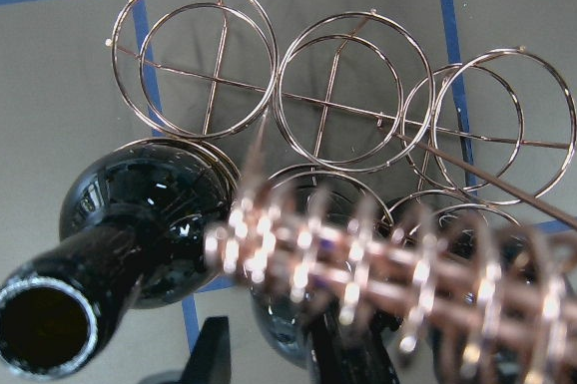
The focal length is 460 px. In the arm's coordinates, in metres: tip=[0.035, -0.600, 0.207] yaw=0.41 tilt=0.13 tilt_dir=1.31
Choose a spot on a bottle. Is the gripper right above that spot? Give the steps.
Bottle: pixel (137, 211)
Where the gripper would land: (329, 331)
Error right in the picture ≈ -0.065 m
Error up in the picture ≈ 0.044 m
Picture right, in the arm's axes = (cos(yaw), sin(yaw)) = (cos(0.41), sin(0.41)) = (0.917, 0.399)
Picture up, in the arm's axes = (-sin(yaw), cos(yaw)) = (-0.399, 0.917)
Move = error right × picture right + error up × picture up = -0.065 × (0.917, 0.399) + 0.044 × (-0.399, 0.917) = (-0.077, 0.014) m
Target = tip + move = (0.035, -0.600) + (-0.077, 0.014) = (-0.042, -0.586) m
Distance to move = √((-0.077)² + 0.014²) = 0.078 m
Lined up (within 0.02 m)? 0.078 ≥ 0.02, so no
